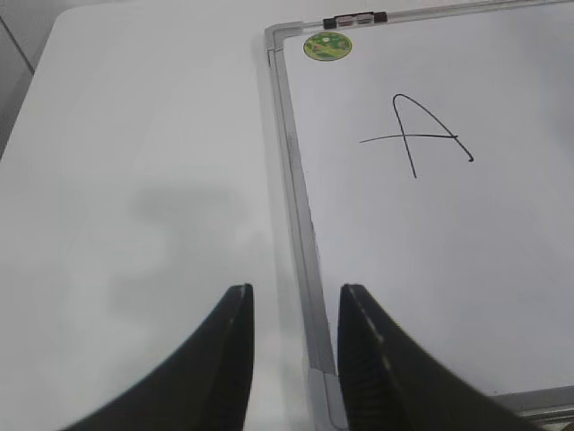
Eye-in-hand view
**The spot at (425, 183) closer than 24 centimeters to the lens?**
no

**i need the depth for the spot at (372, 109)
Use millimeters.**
The depth is 490 millimeters.

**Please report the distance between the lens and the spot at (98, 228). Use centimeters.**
41.9 centimeters or so.

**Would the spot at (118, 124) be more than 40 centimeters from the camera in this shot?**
yes

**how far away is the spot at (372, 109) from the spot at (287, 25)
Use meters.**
About 0.192 meters, straight-line.

